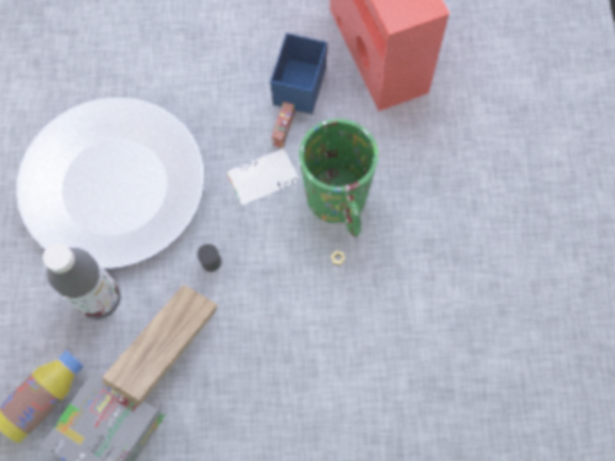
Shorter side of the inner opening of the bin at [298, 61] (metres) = 0.055
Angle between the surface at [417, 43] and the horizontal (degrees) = 90
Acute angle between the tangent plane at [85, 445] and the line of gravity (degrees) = 90
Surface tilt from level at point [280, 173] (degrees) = 0
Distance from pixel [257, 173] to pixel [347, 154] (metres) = 0.131
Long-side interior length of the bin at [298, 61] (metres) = 0.076
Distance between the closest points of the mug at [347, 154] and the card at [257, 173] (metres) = 0.014
